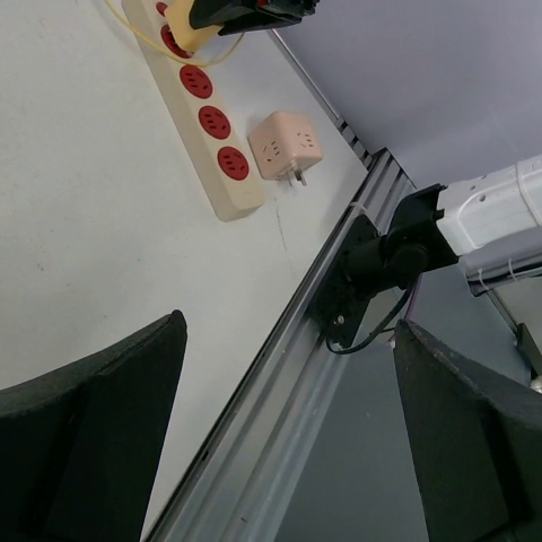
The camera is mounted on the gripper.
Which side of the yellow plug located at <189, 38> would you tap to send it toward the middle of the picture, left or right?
left
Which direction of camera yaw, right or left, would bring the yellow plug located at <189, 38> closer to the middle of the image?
left
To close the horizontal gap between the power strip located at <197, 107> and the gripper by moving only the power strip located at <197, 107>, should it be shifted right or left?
right
